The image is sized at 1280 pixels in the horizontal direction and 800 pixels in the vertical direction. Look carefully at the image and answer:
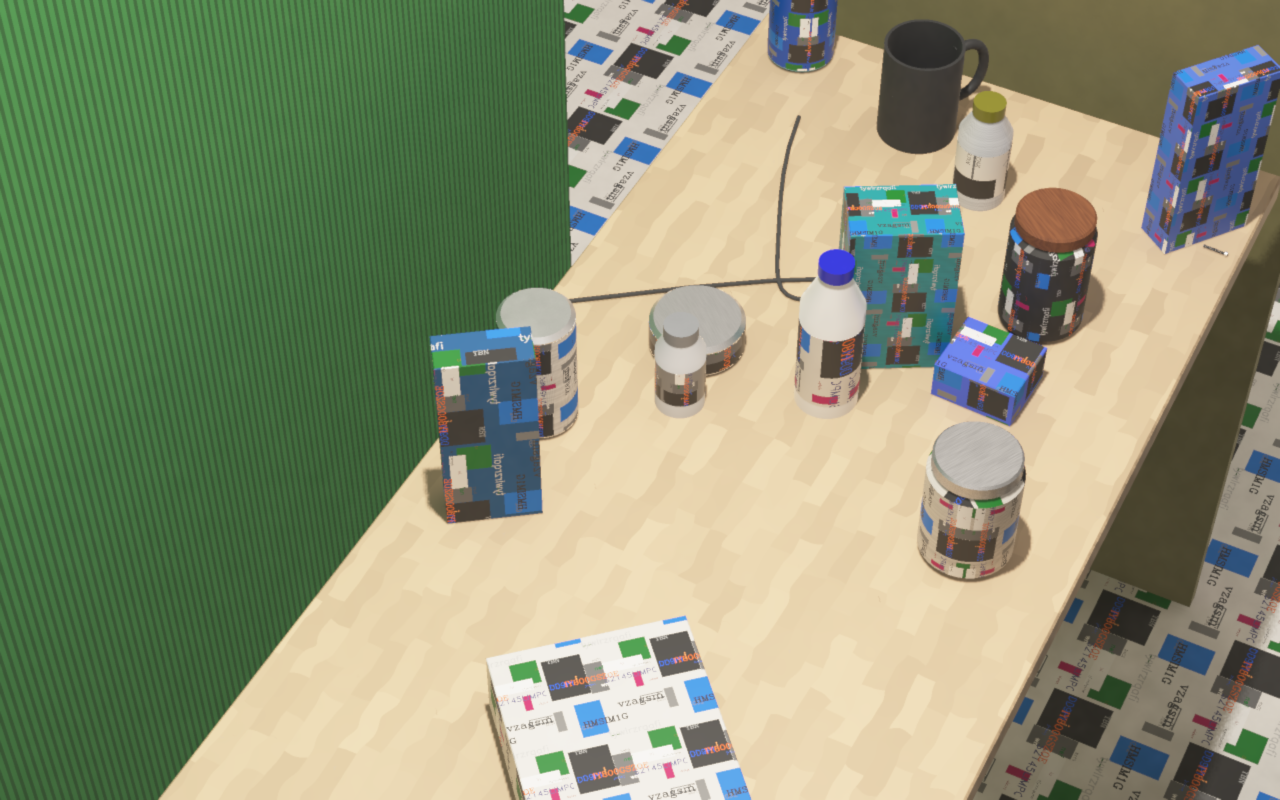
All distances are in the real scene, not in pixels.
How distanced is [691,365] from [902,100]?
0.400 meters

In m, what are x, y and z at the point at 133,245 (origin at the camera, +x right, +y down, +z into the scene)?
(-0.414, -0.126, 1.985)

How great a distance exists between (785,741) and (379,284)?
2.571ft

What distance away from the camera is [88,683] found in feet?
7.126

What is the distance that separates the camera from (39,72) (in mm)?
1784

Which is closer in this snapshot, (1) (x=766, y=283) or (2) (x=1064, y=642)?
(1) (x=766, y=283)

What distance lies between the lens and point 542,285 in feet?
9.280

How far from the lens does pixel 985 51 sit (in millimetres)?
2301

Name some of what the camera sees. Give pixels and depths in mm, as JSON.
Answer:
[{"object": "jar", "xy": [971, 499], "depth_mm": 1890}]

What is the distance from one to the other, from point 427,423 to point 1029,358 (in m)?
0.818

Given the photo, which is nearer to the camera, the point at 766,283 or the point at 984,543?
the point at 984,543

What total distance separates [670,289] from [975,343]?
28.2cm

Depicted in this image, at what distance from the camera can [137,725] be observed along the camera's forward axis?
228.6 centimetres

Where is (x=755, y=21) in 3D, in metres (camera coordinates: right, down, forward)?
(0.174, -0.569, 3.646)

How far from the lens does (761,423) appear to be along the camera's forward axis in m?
2.076

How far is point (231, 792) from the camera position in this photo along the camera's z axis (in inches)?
71.73

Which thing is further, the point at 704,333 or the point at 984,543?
the point at 704,333

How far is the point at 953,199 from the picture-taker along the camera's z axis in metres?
2.032
